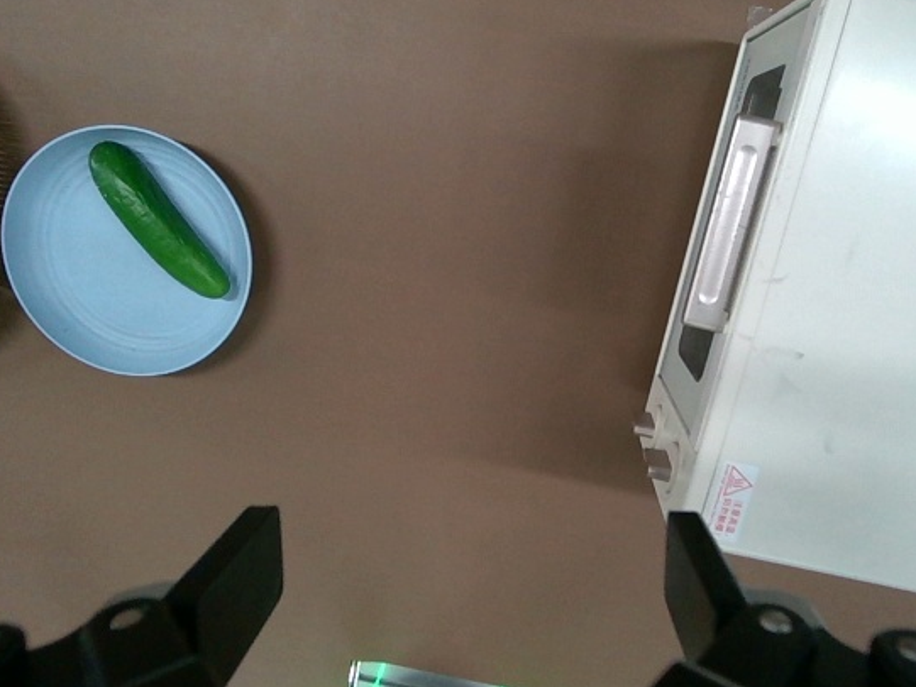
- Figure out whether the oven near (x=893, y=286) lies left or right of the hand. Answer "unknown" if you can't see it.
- Easy: right.
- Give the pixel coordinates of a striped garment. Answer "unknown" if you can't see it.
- unknown
